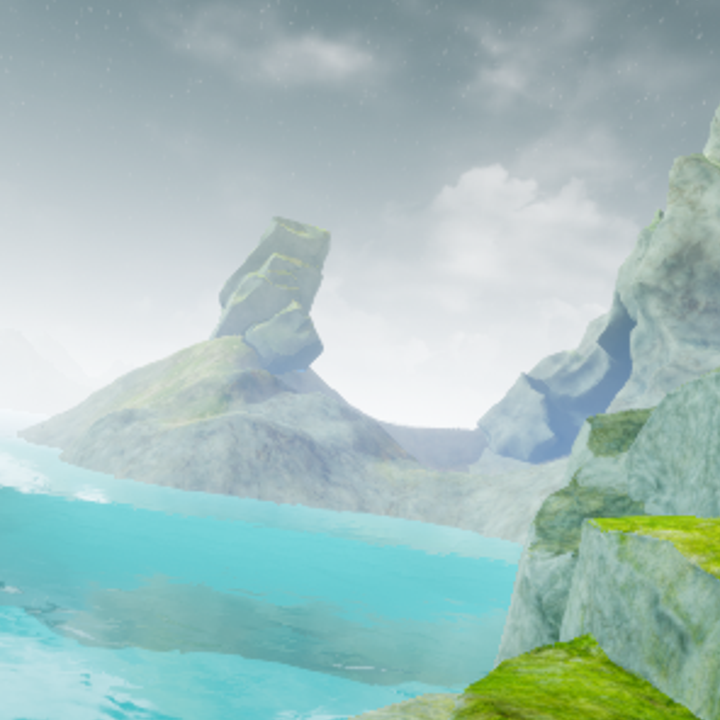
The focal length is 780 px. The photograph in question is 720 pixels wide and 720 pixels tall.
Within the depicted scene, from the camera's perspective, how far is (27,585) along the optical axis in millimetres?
32059

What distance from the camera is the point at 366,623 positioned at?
33039mm

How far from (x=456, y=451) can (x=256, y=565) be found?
40.8 m

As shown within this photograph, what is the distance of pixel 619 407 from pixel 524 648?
177 ft

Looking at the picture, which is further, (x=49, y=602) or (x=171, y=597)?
(x=171, y=597)

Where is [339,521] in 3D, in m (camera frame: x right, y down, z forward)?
(-1.46, 8.69, 42.14)

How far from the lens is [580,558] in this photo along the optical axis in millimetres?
6030

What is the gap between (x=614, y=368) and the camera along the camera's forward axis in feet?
232

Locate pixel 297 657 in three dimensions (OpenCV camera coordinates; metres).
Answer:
(-2.49, 10.92, 28.64)

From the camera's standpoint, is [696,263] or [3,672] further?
[696,263]

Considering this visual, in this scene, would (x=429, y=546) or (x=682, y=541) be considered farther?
(x=429, y=546)

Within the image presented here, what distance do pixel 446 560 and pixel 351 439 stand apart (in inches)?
488

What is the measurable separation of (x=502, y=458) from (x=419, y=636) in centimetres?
4157

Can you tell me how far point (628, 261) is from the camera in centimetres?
6660

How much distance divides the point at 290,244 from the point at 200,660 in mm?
68925

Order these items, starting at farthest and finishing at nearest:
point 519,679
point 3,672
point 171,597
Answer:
point 171,597 > point 3,672 > point 519,679

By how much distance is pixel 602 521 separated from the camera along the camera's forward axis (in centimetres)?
576

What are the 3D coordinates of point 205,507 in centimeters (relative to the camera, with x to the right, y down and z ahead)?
(-849, 790, 4083)

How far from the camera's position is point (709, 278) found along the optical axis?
56016mm

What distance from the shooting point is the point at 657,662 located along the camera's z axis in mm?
4728

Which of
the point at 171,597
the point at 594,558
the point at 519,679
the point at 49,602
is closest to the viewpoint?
the point at 519,679

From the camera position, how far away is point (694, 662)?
4460 mm

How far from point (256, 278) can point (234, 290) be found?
3.18 m
